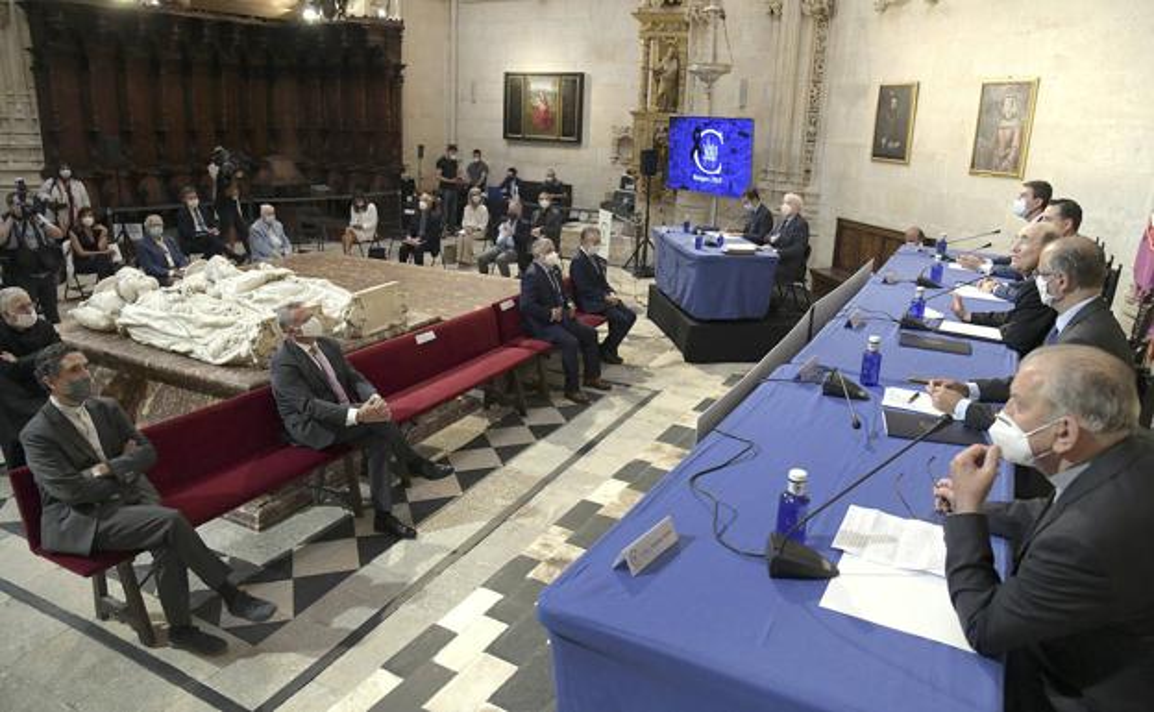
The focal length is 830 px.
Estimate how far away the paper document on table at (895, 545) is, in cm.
260.4
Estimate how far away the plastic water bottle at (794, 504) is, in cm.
262.5
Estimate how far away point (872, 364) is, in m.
4.168
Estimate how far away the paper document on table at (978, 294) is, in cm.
618.6
